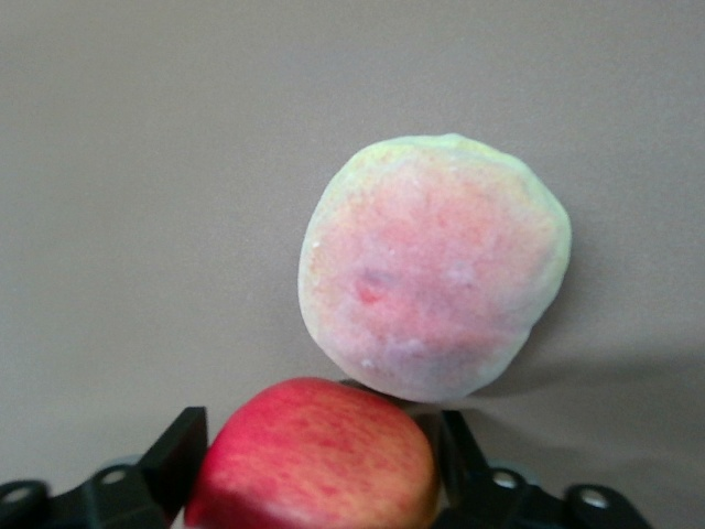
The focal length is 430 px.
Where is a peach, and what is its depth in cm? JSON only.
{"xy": [436, 247], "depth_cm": 9.6}
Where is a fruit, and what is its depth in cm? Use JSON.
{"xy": [316, 454], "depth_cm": 11.5}
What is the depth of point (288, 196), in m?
0.186
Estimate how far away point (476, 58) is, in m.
0.163
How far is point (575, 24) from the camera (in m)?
0.151
